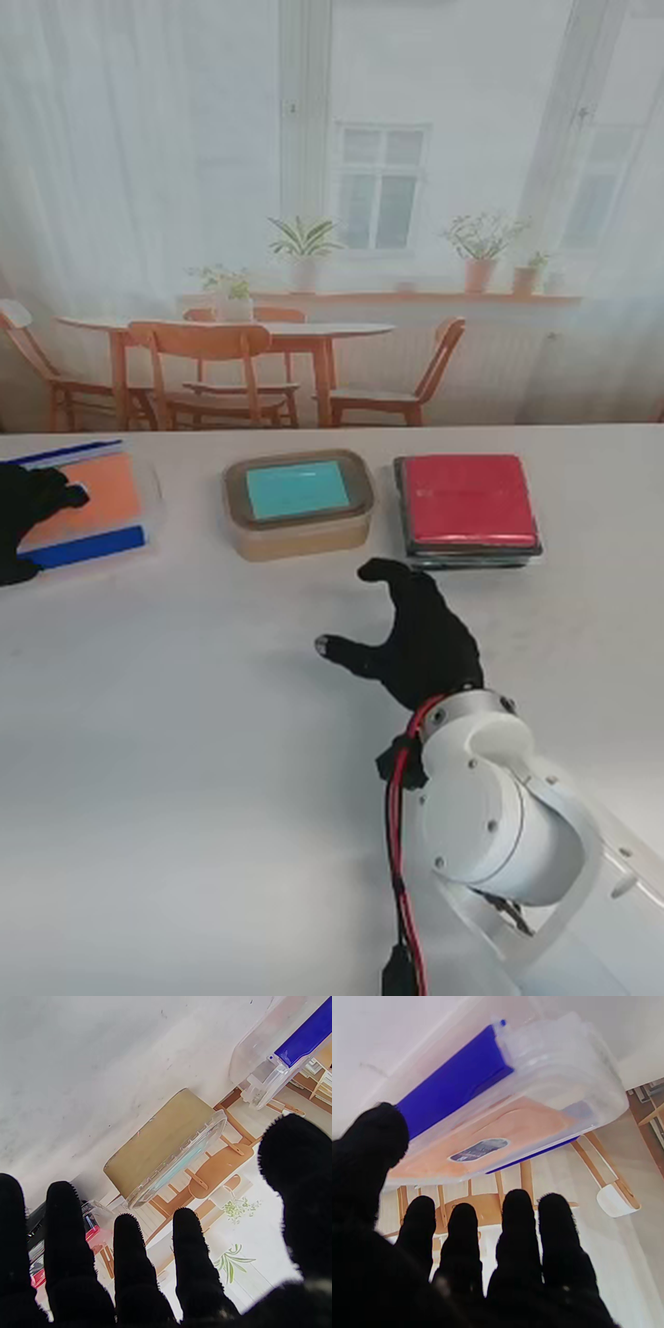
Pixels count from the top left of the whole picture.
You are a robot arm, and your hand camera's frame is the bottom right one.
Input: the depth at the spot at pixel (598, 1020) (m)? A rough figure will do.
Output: 0.21 metres
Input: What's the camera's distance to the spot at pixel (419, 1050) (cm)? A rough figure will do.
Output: 18 centimetres
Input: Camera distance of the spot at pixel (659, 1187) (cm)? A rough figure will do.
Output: 42 centimetres
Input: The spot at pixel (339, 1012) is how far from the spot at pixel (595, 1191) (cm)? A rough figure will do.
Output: 41 centimetres
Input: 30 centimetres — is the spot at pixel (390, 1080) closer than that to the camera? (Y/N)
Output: Y
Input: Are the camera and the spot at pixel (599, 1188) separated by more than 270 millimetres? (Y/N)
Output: Y
